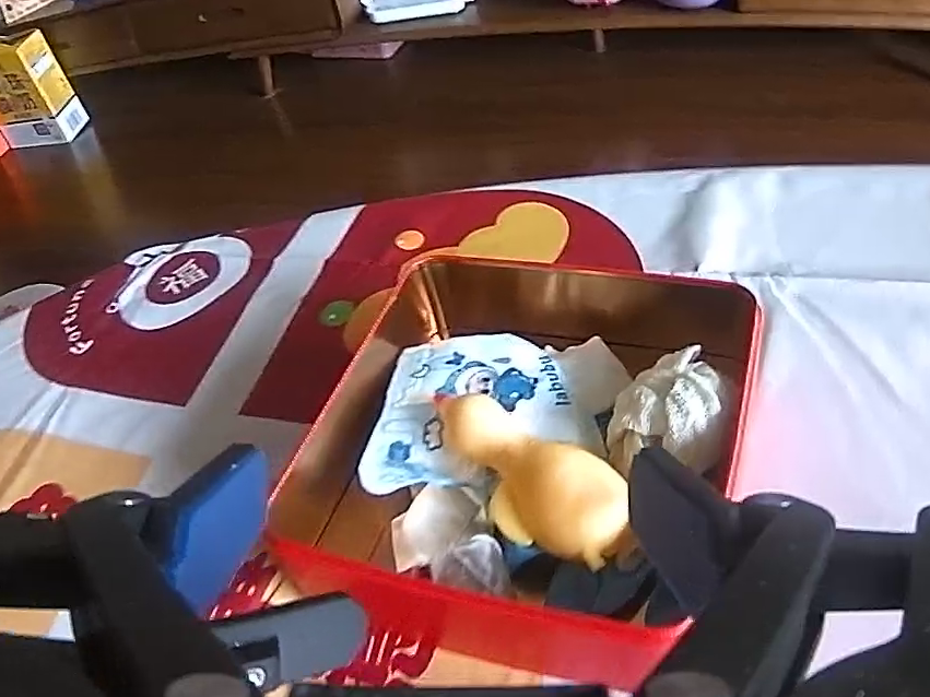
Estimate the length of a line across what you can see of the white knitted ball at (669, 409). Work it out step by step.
Actual span ≈ 5.0 cm
Opposite edges: (611, 414), (727, 405)
Span in pixels = √((727 − 611)² + (414 − 405)²) = 116 px
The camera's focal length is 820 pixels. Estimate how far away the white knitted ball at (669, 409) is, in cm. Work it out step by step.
Distance = focal length × actual span ÷ span in pixels = 820 × 5.0 ÷ 116 = 35.3 cm
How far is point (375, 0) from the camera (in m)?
1.777
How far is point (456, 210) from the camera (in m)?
0.569
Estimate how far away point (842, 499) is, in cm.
33.3
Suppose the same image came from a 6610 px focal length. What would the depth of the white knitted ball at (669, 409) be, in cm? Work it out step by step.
Distance = focal length × actual span ÷ span in pixels = 6610 × 5.0 ÷ 116 = 284.9 cm
